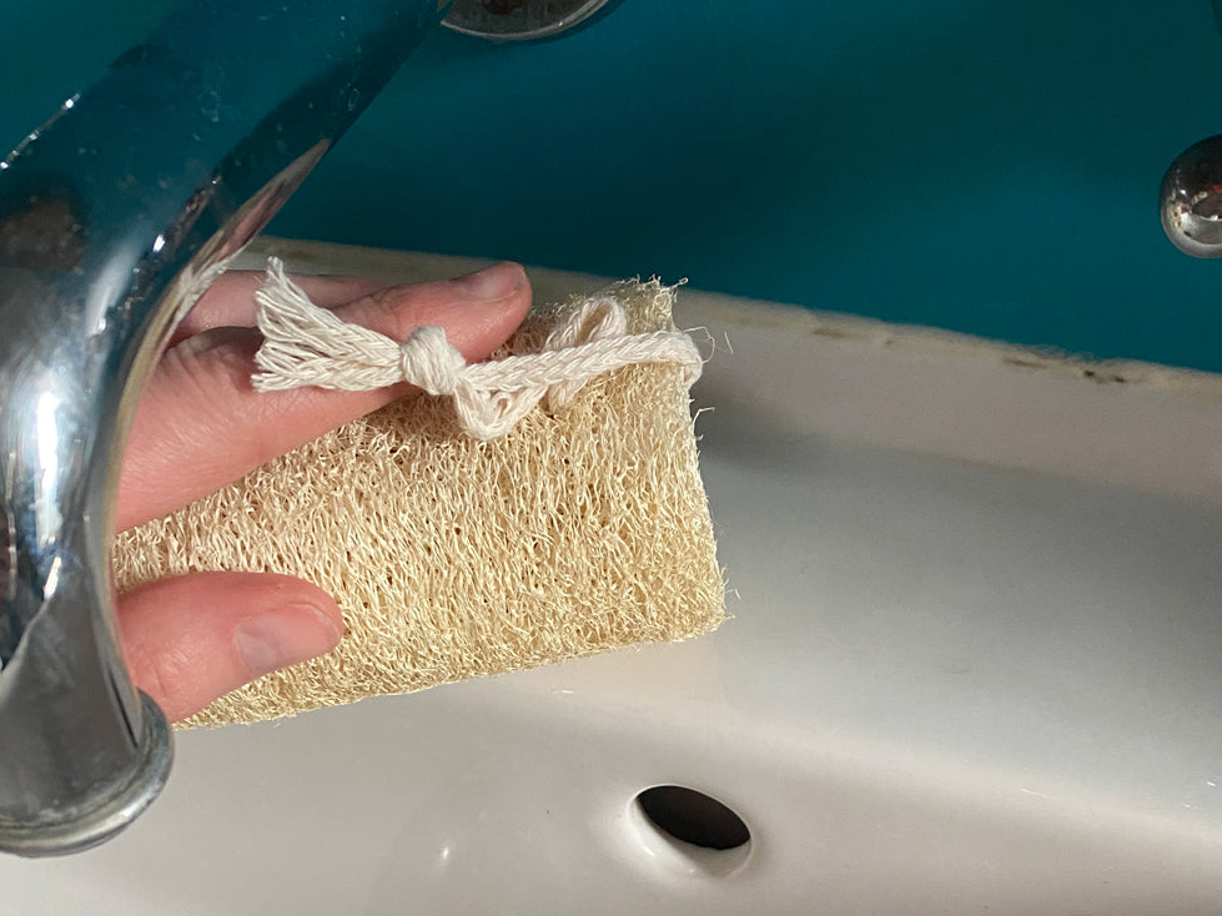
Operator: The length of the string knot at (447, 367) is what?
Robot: 8.4 cm
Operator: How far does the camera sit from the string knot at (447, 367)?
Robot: 39.3 cm
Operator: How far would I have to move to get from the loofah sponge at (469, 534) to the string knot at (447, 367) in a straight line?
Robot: 3.9 cm
